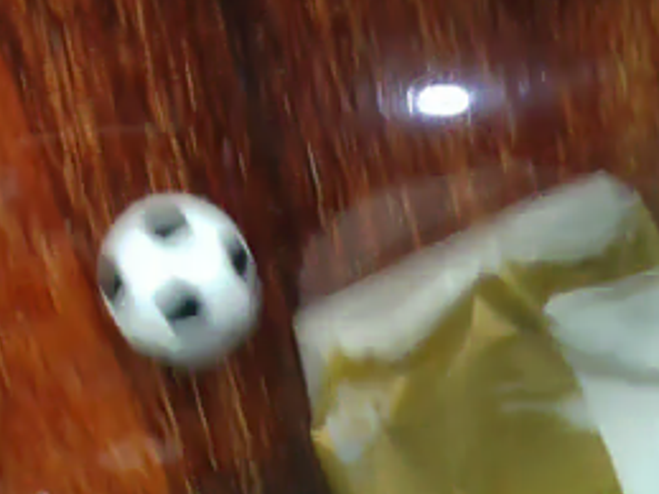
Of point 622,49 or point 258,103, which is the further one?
point 622,49

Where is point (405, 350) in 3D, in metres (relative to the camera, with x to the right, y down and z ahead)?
(0.017, 0.023, 0.265)

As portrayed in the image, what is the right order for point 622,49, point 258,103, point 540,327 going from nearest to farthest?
point 540,327 → point 258,103 → point 622,49

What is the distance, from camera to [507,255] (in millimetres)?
266

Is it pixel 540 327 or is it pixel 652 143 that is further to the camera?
pixel 652 143

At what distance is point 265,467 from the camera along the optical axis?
0.953 feet

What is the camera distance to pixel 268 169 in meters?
0.28

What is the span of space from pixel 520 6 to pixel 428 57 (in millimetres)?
26

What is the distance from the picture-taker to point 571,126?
0.989 feet

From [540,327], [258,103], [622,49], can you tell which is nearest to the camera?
[540,327]

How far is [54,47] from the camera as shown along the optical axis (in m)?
0.27

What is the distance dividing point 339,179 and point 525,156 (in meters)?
0.05

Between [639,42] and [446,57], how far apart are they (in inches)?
1.99

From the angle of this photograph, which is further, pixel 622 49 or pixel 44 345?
pixel 622 49

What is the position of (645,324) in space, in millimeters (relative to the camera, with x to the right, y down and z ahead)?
(71, 18, 272)

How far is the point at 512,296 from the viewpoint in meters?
0.26

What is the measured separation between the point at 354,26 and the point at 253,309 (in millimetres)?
74

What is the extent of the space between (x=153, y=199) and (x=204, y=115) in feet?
0.08

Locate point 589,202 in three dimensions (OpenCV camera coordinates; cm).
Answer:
(5.9, -1.0, 27.4)

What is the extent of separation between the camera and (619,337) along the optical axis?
0.27 meters

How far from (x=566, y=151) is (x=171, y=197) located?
10.2 cm

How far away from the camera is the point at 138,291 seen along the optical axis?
0.877 ft

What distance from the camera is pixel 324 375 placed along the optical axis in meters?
0.28
